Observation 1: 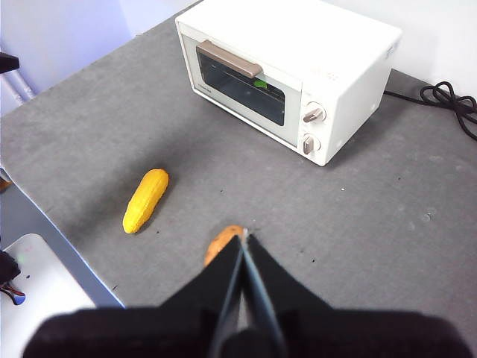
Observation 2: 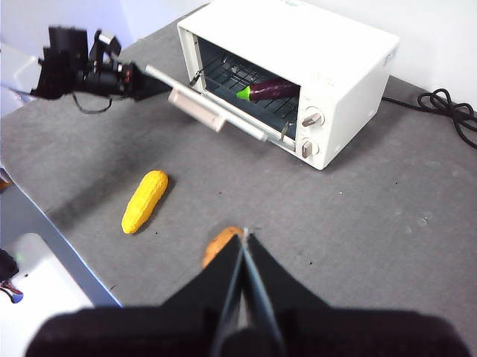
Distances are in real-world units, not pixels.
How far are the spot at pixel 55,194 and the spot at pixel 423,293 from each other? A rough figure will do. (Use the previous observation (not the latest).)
676 mm
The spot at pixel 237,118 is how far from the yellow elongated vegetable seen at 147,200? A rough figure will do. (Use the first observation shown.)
279 mm
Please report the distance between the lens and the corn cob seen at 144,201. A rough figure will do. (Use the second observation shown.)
607 mm
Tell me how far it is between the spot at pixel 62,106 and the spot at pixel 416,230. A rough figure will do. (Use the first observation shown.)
809 mm
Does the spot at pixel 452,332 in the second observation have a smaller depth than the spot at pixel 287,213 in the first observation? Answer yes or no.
Yes
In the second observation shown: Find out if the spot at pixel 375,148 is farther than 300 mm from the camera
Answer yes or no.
Yes
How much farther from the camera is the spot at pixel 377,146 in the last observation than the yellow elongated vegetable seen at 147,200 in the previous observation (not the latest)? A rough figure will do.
98 mm
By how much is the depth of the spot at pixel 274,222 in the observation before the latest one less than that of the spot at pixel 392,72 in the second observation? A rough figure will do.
220 mm
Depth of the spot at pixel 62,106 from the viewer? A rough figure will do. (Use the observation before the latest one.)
810 mm
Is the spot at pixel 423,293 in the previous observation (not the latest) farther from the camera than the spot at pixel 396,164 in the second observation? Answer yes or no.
No
